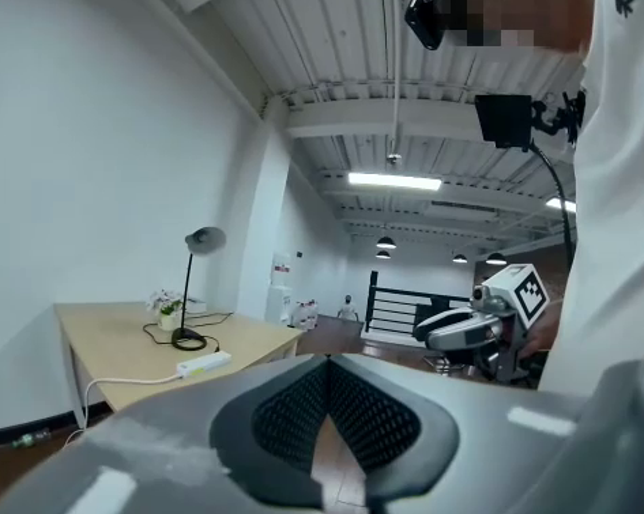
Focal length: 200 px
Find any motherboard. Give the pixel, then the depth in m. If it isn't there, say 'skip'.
skip
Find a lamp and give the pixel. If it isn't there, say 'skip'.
(204, 241)
